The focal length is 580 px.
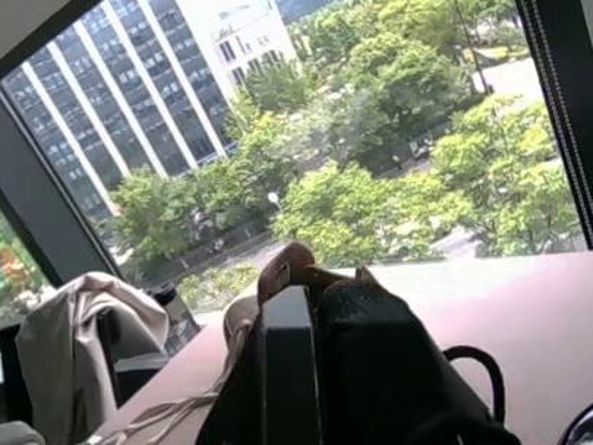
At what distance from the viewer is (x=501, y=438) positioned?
6.1cm

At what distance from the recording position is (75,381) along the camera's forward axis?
92.4 centimetres

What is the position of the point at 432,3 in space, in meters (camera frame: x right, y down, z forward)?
(0.232, -0.373, 1.030)

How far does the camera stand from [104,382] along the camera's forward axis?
945 mm

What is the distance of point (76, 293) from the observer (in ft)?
3.263

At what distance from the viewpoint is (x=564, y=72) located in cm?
71.6

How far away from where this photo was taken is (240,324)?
675 mm

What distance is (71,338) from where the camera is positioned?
92.9 cm

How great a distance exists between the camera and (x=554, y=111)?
2.446 ft

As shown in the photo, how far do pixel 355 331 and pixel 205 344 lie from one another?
2.629 ft

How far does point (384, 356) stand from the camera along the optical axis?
6.5cm

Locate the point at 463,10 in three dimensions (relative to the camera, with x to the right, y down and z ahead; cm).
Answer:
(27.8, -35.1, 100.5)

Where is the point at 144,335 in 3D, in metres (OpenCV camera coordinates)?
(-0.288, 0.216, 1.073)
